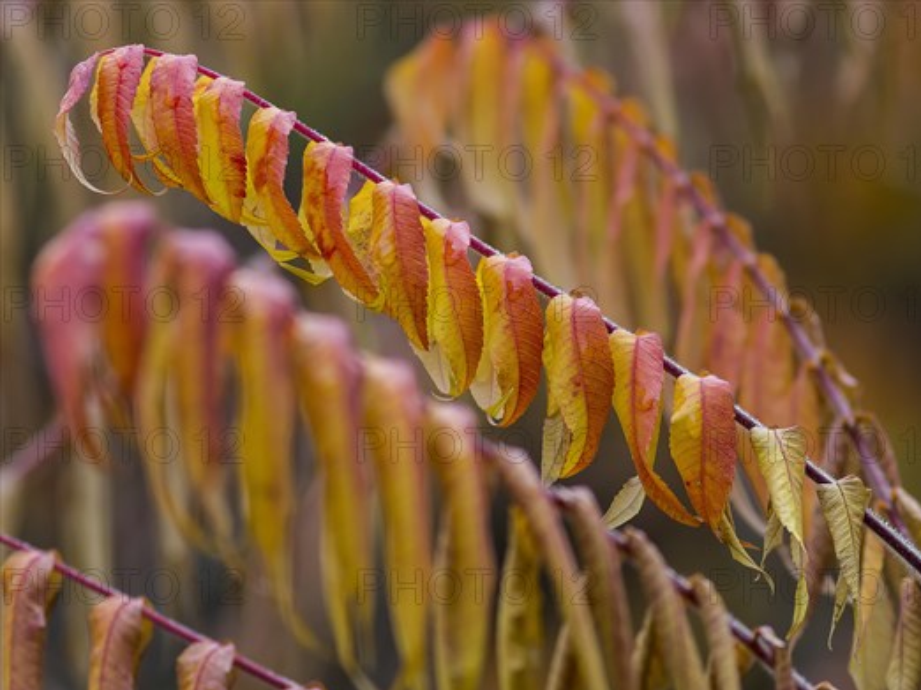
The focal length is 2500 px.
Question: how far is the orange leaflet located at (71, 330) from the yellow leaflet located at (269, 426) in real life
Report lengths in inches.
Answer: approximately 3.3 inches

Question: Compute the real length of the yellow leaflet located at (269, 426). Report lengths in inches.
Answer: approximately 3.6 inches

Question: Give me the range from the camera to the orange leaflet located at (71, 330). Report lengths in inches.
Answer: approximately 26.0 inches

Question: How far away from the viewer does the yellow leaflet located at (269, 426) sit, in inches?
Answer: approximately 23.8 inches

